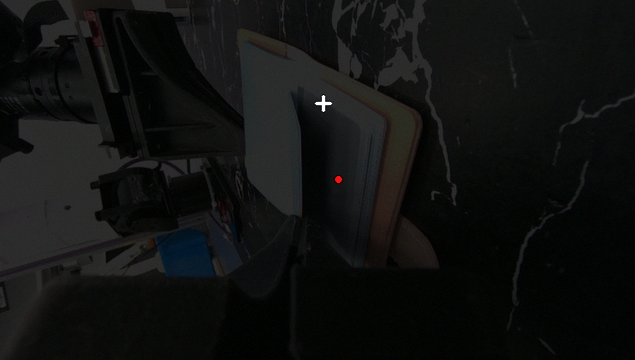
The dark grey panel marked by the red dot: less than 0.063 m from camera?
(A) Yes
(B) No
(B) No
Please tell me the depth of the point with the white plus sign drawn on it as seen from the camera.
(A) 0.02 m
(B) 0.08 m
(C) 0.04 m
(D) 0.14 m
(D) 0.14 m
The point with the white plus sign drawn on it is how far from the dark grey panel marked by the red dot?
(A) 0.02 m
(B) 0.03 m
(B) 0.03 m
